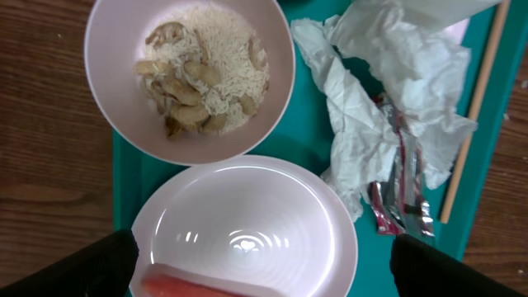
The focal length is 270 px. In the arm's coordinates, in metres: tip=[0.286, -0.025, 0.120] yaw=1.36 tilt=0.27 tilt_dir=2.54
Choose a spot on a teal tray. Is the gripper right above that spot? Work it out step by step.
Teal tray: at (298, 143)
Going straight down, the gripper lands at: (247, 162)
Offset right in the picture ≈ 0.041 m
Offset up in the picture ≈ 0.012 m
Picture right, in the arm's axes = (cos(yaw), sin(yaw)) = (cos(1.36), sin(1.36)) = (0.209, 0.978)
Picture up, in the arm's axes = (-sin(yaw), cos(yaw)) = (-0.978, 0.209)
Move = offset right · picture right + offset up · picture up = 0.041 · (0.209, 0.978) + 0.012 · (-0.978, 0.209) = (-0.003, 0.043) m
Target = tip + move = (0.286, -0.025) + (-0.003, 0.043) = (0.283, 0.018) m
Length of the move = √((-0.003)² + 0.043²) = 0.043 m
Lined up (within 0.02 m)? 0.043 ≥ 0.02, so no
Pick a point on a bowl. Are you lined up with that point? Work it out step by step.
Bowl: at (124, 21)
Going straight down, the gripper lands at: (247, 162)
Offset right in the picture ≈ -0.074 m
Offset up in the picture ≈ 0.094 m
Picture right, in the arm's axes = (cos(yaw), sin(yaw)) = (cos(1.36), sin(1.36)) = (0.209, 0.978)
Picture up, in the arm's axes = (-sin(yaw), cos(yaw)) = (-0.978, 0.209)
Move = offset right · picture right + offset up · picture up = -0.074 · (0.209, 0.978) + 0.094 · (-0.978, 0.209) = (-0.107, -0.053) m
Target = tip + move = (0.286, -0.025) + (-0.107, -0.053) = (0.179, -0.078) m
Length of the move = √((-0.107)² + (-0.053)²) = 0.119 m
Lined up (within 0.02 m)? 0.119 ≥ 0.02, so no
